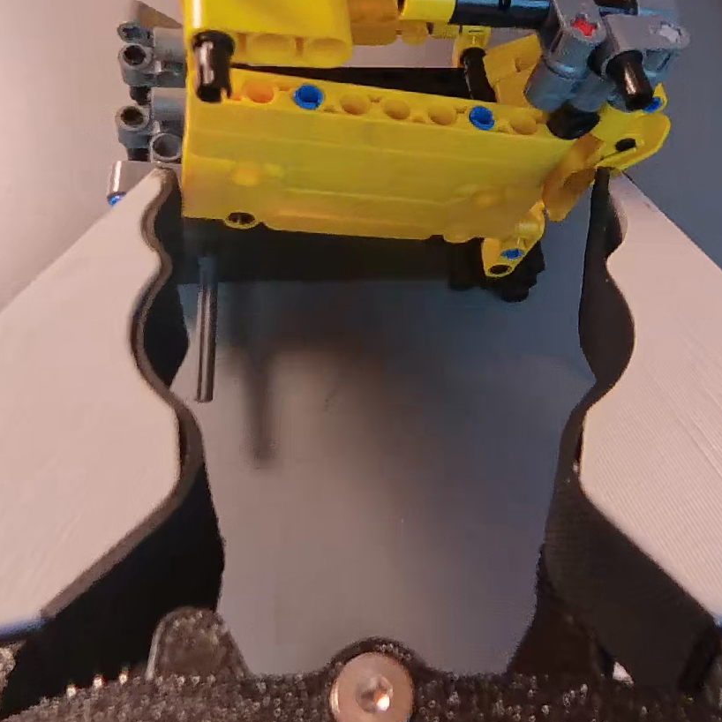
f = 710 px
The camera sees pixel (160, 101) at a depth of 135 millimeters.
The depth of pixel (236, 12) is 95 millimeters.
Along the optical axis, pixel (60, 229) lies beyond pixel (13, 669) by 133 millimeters.
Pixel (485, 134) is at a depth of 112 millimeters.
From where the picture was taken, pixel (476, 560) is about 172 millimeters away.
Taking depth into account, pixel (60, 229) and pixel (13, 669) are 156 millimeters apart.
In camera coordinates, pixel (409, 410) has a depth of 183 millimeters.
